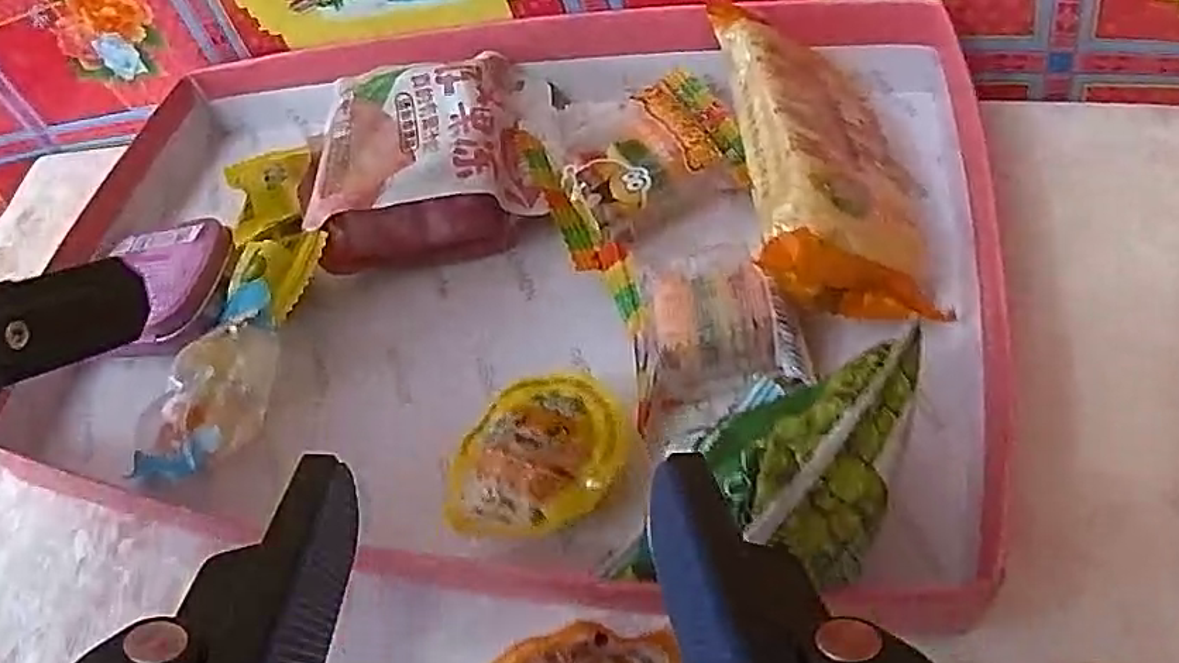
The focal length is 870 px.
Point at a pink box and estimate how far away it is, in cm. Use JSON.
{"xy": [994, 295], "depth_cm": 15.8}
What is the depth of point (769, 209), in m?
0.191
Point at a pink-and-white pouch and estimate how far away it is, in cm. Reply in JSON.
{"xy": [423, 154], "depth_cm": 24.1}
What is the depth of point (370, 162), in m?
0.246
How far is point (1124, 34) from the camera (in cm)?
20.6
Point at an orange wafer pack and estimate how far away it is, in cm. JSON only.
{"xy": [832, 182], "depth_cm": 18.2}
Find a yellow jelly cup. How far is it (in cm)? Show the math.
Position in the image: (539, 457)
Endpoints: (451, 456), (631, 456)
Apparent span = 631 - 451 = 180 px
Real span ~ 3.9 cm
Distance from the camera = focal length * real span / apparent span = 870 * 3.9 / 180 = 18.9 cm
